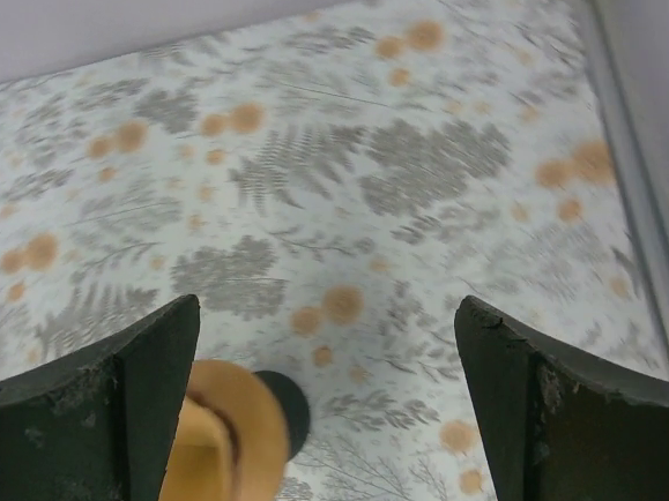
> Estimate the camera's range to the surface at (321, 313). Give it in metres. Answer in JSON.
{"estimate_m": 0.45}
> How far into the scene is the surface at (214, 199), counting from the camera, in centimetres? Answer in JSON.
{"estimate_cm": 50}
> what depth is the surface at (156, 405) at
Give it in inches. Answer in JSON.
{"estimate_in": 4}
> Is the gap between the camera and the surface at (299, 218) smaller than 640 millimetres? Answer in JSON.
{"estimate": true}
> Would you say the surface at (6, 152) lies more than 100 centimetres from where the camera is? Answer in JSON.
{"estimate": false}
